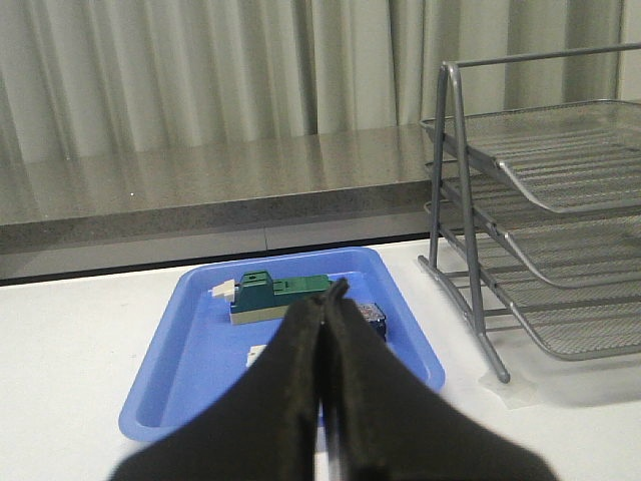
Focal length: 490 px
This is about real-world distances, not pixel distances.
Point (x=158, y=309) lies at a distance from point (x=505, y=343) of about 16.2 inches.
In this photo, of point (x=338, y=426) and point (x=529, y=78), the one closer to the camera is point (x=338, y=426).
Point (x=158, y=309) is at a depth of 24.6 inches.
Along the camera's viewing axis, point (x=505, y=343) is 19.1 inches out.
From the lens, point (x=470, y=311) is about 20.0 inches away.
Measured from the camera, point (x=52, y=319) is 24.8 inches away.
